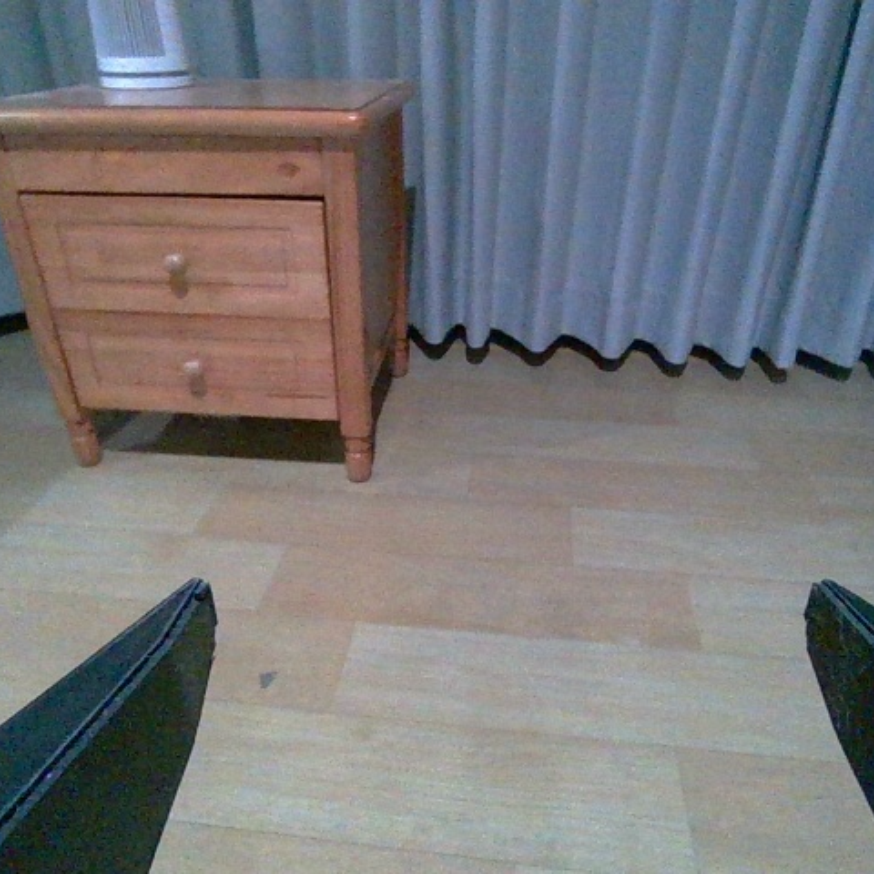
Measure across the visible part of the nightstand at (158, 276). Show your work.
True span ≈ 50.3 cm
Edges: (19, 274), (405, 281)
Span in the image = sqrt((405 - 19)^2 + (281 - 274)^2) = 386 px
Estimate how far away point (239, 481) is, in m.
1.07
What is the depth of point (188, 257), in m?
0.86
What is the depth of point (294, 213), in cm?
82.5
